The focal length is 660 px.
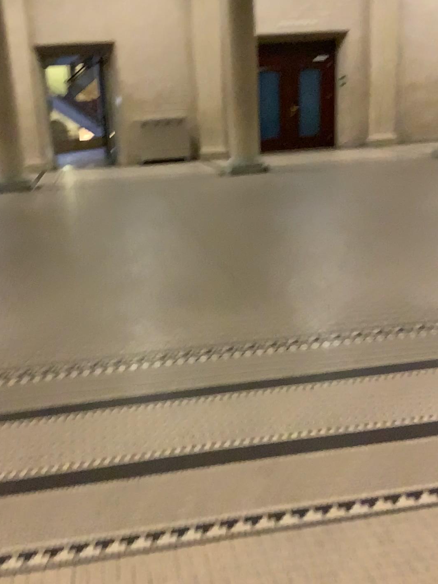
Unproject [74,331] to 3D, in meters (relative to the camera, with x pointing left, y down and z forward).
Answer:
(0.88, 0.24, 4.00)

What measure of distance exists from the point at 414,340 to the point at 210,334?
46.0 inches

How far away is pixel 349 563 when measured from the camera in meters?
1.95

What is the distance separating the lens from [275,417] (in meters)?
2.86

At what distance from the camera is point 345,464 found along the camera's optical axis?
2414 millimetres

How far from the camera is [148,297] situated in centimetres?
464

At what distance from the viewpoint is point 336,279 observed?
4855 mm

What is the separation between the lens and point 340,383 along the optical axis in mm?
3156

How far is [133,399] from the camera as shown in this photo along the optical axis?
3111 millimetres

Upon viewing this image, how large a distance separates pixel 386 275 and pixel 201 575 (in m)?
3.33

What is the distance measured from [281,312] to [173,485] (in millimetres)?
2112

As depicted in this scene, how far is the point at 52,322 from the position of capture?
4139mm

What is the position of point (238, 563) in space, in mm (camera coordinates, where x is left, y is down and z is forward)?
(-55, 793, 1940)

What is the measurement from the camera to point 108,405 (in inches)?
120

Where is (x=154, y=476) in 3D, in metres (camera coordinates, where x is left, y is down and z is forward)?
(0.24, 0.69, 2.45)
